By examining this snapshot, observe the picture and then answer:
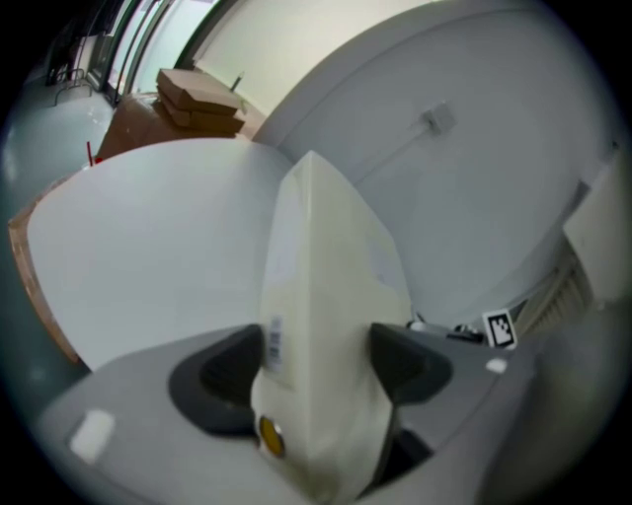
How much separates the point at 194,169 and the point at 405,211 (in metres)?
0.650

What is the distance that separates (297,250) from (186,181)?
8.21 inches

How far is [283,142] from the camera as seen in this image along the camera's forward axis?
444mm

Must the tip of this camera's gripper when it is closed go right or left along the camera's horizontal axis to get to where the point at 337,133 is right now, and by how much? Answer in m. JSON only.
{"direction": "right", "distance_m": 0.060}

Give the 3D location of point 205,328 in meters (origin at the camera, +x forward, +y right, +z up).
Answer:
(0.107, -0.099, -0.069)

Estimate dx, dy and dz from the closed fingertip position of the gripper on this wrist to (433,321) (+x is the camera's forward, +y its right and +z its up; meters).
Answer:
(0.898, 0.982, -0.533)

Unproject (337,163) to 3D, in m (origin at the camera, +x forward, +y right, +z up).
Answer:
(0.471, 0.072, 0.311)

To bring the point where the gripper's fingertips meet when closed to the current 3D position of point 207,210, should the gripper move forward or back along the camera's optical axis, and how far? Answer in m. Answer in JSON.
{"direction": "forward", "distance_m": 0.055}

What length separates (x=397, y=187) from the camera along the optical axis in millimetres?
484

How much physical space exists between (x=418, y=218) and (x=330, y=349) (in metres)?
0.654

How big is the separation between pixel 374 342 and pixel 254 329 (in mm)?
70

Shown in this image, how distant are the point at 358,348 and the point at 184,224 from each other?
0.667ft

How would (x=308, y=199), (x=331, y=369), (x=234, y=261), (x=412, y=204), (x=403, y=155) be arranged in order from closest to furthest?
(x=331, y=369) < (x=308, y=199) < (x=234, y=261) < (x=403, y=155) < (x=412, y=204)

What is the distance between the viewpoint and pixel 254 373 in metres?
0.063

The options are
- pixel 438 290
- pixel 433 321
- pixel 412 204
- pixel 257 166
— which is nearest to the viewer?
pixel 257 166

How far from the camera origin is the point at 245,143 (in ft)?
1.055

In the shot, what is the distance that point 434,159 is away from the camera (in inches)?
15.42

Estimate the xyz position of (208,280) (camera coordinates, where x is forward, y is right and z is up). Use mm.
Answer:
(131, -109, -29)

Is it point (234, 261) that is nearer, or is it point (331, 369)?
point (331, 369)

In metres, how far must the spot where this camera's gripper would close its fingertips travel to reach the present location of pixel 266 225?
0.181

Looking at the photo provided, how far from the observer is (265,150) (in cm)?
38.0

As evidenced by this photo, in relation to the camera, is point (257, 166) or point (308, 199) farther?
point (257, 166)

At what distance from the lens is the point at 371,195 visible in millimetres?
521

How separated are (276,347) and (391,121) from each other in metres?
0.609

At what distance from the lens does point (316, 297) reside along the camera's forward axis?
7.0cm

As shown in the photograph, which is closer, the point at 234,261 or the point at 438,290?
the point at 234,261

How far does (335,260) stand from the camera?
89 mm
